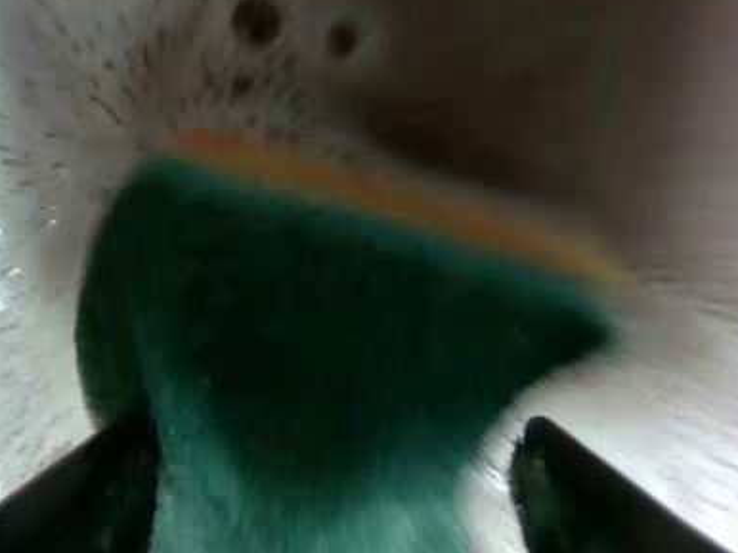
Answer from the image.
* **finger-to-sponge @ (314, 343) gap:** 2 centimeters
